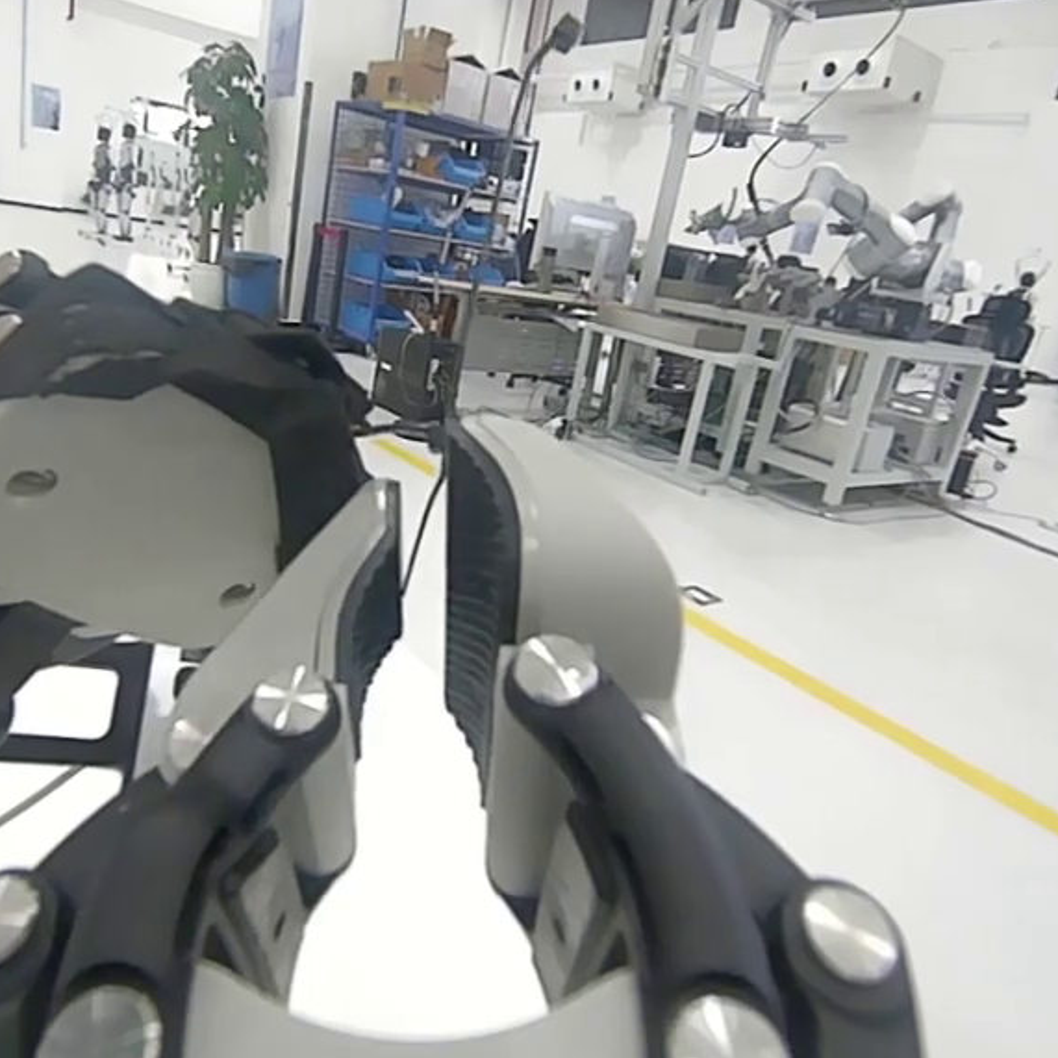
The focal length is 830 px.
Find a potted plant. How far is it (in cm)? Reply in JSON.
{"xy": [223, 80], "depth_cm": 526.3}
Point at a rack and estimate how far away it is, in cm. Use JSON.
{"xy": [388, 202], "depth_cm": 501.5}
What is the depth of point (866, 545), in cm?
336.1
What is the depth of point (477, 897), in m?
0.44
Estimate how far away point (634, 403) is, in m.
4.53
